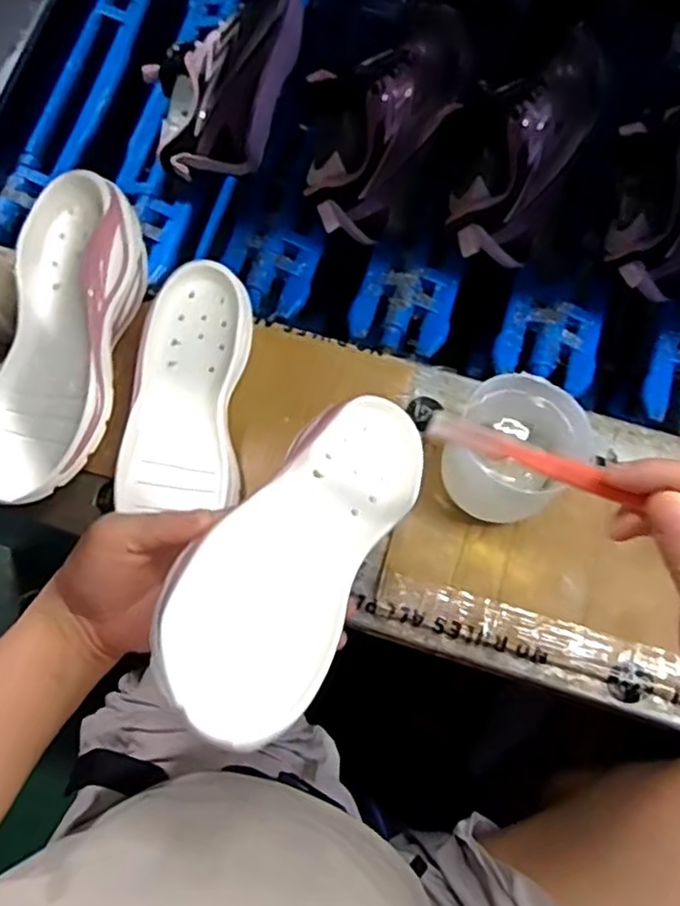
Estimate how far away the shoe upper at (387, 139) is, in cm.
63.0
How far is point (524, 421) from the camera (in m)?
0.47
